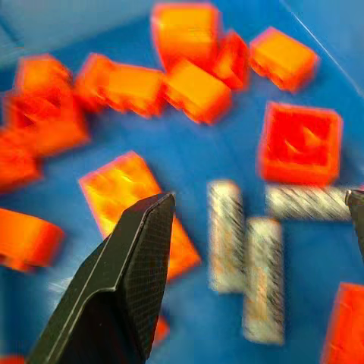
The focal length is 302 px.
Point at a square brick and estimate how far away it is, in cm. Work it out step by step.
Pixel: (299, 143)
Opposite edges: (295, 183), (305, 107)
Apparent size = √((305 − 295)² + (183 − 107)²) = 77 px
True size ≈ 3.9 cm
Depth = focal length × true size ÷ apparent size = 302 × 3.9 ÷ 77 = 15.3 cm
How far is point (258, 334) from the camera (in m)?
0.116
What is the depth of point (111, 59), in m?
0.199
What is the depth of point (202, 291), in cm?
13.0
